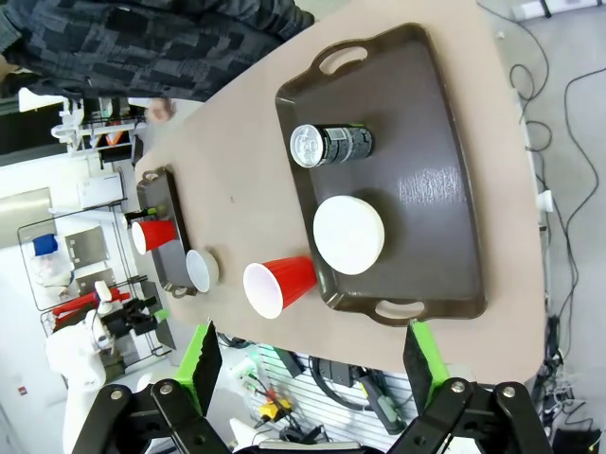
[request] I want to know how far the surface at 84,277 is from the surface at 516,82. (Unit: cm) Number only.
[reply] 472.0
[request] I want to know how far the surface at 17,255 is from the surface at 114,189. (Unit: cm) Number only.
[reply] 159.1
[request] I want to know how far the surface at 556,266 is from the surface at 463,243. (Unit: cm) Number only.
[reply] 100.5
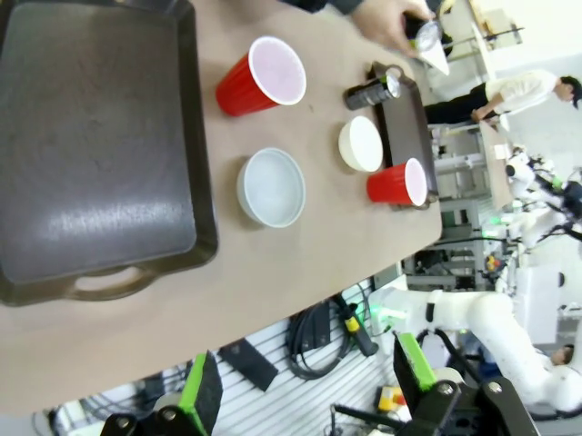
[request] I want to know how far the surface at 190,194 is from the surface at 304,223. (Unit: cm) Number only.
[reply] 23.8
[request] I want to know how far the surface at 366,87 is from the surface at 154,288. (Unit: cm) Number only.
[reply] 56.8
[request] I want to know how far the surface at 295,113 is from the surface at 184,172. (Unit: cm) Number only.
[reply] 26.3
